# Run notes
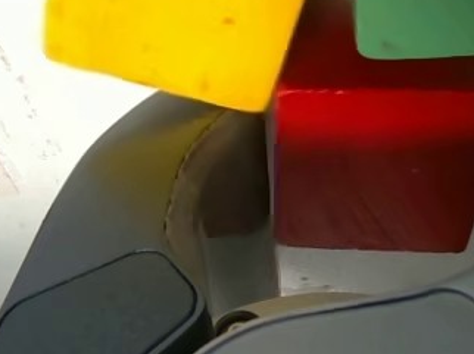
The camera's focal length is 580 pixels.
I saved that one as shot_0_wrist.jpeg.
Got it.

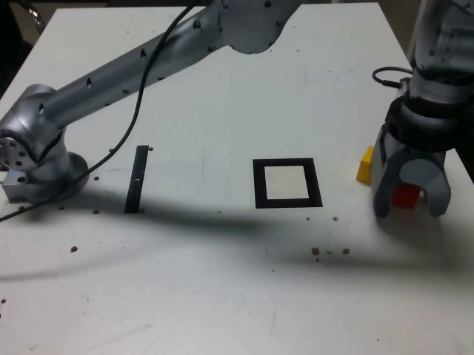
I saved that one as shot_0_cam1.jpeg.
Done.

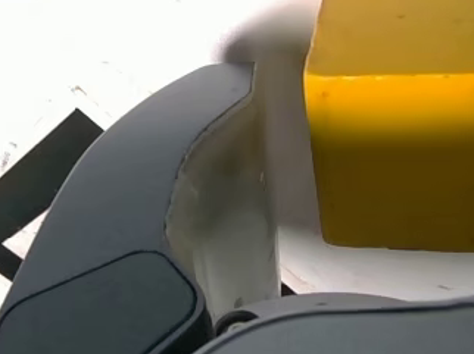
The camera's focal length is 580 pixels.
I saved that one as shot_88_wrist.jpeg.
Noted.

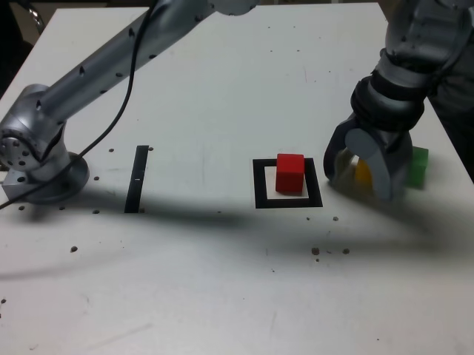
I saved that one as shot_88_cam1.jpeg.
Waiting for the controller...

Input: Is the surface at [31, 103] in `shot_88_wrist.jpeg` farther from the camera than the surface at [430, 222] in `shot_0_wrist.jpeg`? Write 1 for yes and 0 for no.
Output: 1
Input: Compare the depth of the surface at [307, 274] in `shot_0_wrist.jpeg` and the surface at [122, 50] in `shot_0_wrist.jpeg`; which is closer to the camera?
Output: The surface at [122, 50] in `shot_0_wrist.jpeg`
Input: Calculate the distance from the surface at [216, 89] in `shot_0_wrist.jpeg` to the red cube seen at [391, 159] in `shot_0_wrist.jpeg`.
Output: Around 0.033 meters
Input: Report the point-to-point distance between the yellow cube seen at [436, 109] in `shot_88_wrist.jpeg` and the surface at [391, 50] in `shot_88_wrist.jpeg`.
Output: Around 0.012 meters
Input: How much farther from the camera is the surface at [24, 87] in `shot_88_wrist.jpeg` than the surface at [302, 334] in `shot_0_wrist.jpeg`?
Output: 0.101 meters
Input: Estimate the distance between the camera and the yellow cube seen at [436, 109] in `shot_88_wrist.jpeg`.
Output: Around 0.089 meters
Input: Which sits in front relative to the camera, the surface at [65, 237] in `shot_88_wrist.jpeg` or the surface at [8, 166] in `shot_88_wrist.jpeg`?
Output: The surface at [65, 237] in `shot_88_wrist.jpeg`
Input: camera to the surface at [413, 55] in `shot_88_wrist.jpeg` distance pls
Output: Around 0.090 meters
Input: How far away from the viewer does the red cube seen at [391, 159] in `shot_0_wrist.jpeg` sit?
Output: Around 0.102 meters
